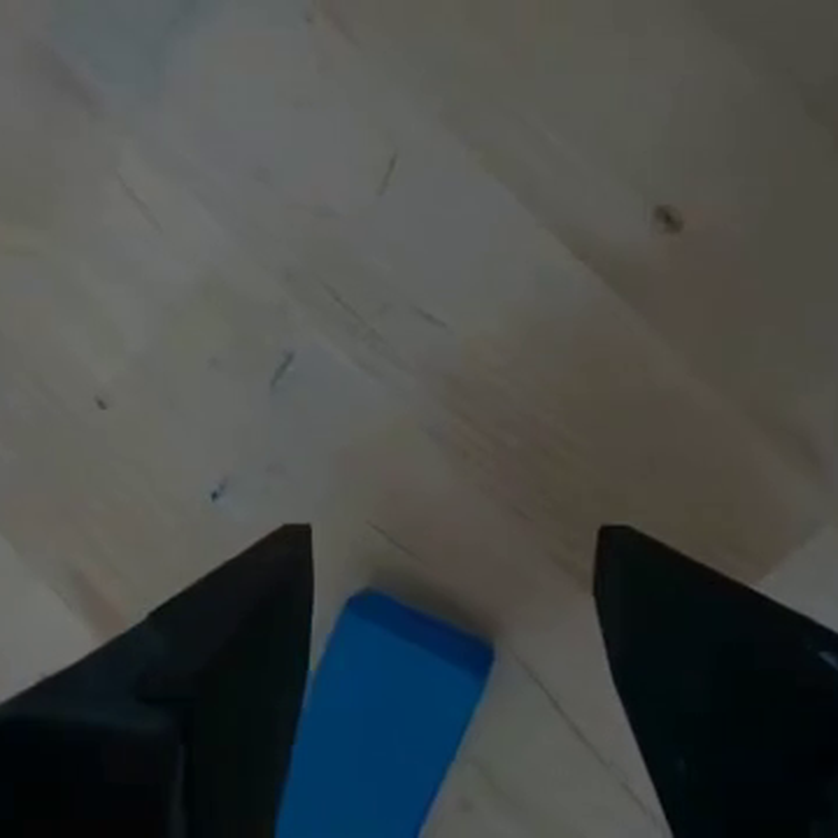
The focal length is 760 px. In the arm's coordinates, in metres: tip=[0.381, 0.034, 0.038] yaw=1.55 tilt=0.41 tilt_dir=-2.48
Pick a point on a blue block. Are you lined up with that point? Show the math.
Blue block: at (382, 708)
Where the gripper would land: (497, 511)
Gap right in the image ≈ -0.019 m
Gap up in the image ≈ -0.035 m
Image right, in the arm's axes = (cos(yaw), sin(yaw)) = (cos(1.55), sin(1.55)) = (0.021, 1.000)
Image up, in the arm's axes = (-sin(yaw), cos(yaw)) = (-1.000, 0.021)
Move = gap right · image right + gap up · image up = -0.019 · (0.021, 1.000) + (-0.035) · (-1.000, 0.021) = (0.035, -0.020) m
Goal = tip + move = (0.381, 0.034) + (0.035, -0.020) = (0.416, 0.014) m
Length of the move = √(0.035² + (-0.020)²) = 0.040 m
Lined up (within 0.02 m)? 0.040 ≥ 0.02, so no
